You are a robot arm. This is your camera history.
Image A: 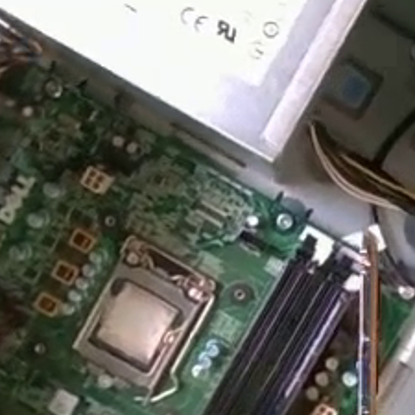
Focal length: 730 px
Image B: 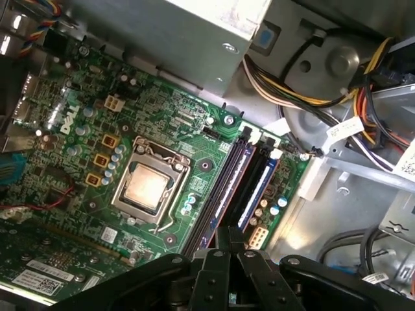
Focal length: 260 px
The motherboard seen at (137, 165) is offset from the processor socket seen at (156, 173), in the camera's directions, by 16 mm to the left, 7 mm up and 1 mm back.
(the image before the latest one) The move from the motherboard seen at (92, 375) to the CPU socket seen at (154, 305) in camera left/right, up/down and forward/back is 33 mm to the right, 36 mm up and 7 mm back.
